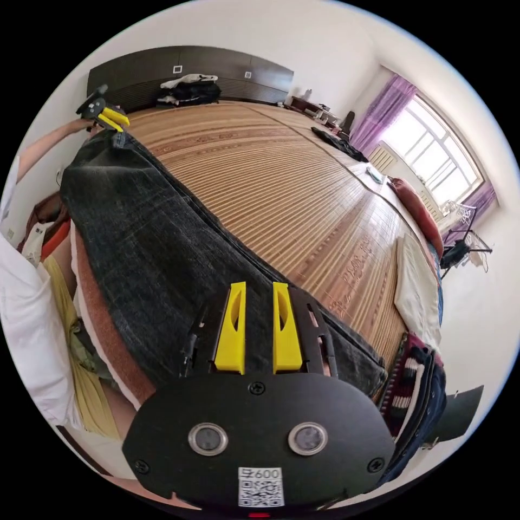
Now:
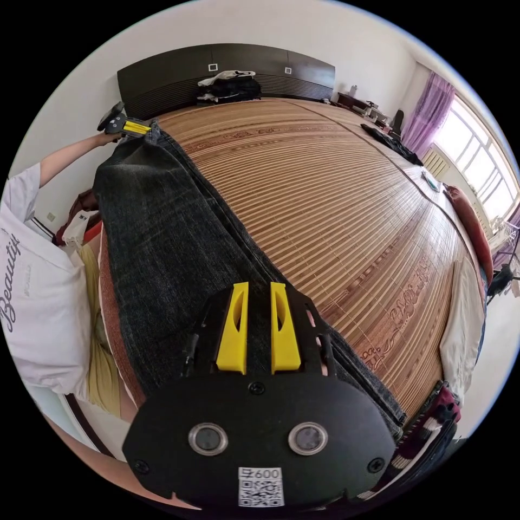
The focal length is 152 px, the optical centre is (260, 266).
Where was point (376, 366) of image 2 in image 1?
[341, 315]
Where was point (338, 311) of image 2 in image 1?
[302, 278]
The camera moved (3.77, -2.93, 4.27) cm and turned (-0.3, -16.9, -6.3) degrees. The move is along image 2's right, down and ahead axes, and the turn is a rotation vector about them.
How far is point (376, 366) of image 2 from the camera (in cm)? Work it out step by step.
Same point in image 1: (341, 315)
Lens distortion: too large to triangulate
Depth by eye ≈ 14.9 cm
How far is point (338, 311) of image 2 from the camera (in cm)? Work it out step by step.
Same point in image 1: (302, 278)
Lens distortion: too large to triangulate
Depth by eye ≈ 18.0 cm
